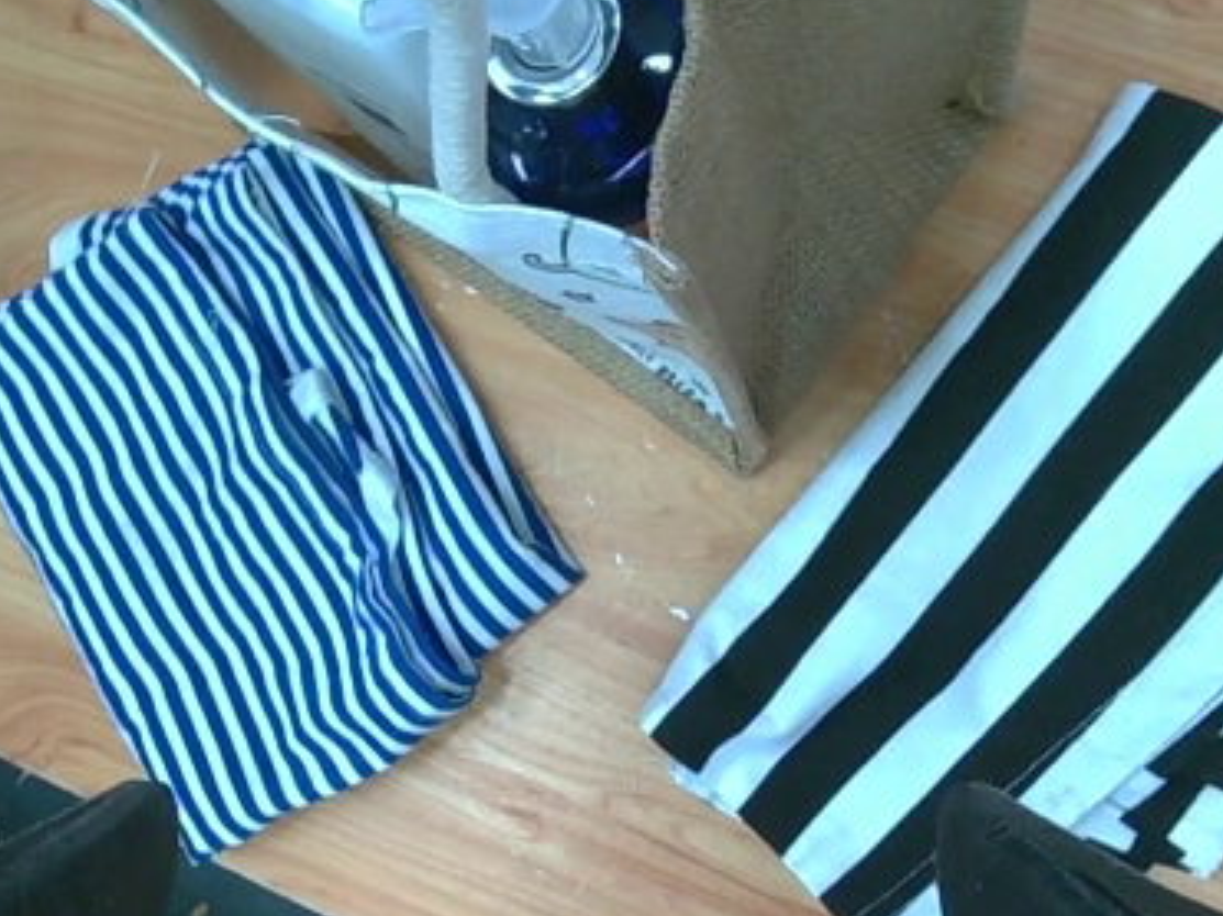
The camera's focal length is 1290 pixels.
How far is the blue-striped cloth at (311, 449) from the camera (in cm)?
44.1
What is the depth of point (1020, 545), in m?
0.355
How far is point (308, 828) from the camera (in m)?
0.430
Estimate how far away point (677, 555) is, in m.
0.401
